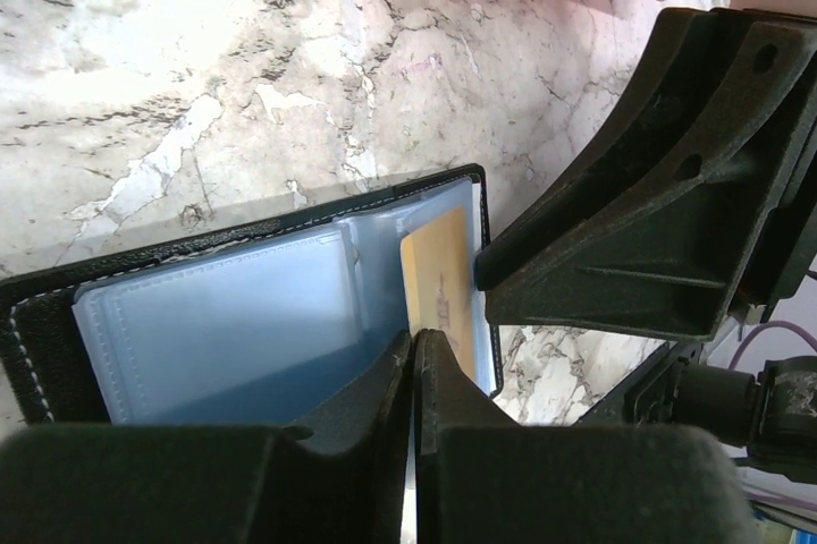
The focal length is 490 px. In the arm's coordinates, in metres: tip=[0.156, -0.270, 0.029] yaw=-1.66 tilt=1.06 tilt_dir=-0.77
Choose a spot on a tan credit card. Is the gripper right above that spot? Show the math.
Tan credit card: at (437, 265)
Spot straight below the gripper: (366, 327)
Error right in the image: about 0.019 m
Error up in the image: about 0.020 m
Image right, in the arm's axes = (cos(yaw), sin(yaw)) = (cos(-1.66), sin(-1.66)) = (-0.089, -0.996)
Image up, in the arm's axes = (-sin(yaw), cos(yaw)) = (0.996, -0.089)
Move = error right * image right + error up * image up = 0.019 * (-0.089, -0.996) + 0.020 * (0.996, -0.089) = (0.018, -0.021) m
New position = tip + move = (0.156, -0.270) + (0.018, -0.021) = (0.174, -0.291) m
Length of the move = sqrt(0.018^2 + (-0.021)^2) = 0.028 m
Lined up (within 0.02 m)? 0.028 >= 0.02, so no
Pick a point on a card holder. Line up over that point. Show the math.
Card holder: at (49, 350)
Spot straight below the gripper: (366, 327)
Error right in the image: about -0.085 m
Error up in the image: about 0.011 m (measured in the arm's xy plane; from this camera angle, the point appears below the landing spot)
Image right, in the arm's axes = (cos(yaw), sin(yaw)) = (cos(-1.66), sin(-1.66)) = (-0.089, -0.996)
Image up, in the arm's axes = (-sin(yaw), cos(yaw)) = (0.996, -0.089)
Move = error right * image right + error up * image up = -0.085 * (-0.089, -0.996) + 0.011 * (0.996, -0.089) = (0.019, 0.084) m
New position = tip + move = (0.156, -0.270) + (0.019, 0.084) = (0.175, -0.186) m
Length of the move = sqrt(0.019^2 + 0.084^2) = 0.086 m
Lined up already (within 0.02 m)? 0.086 >= 0.02, so no
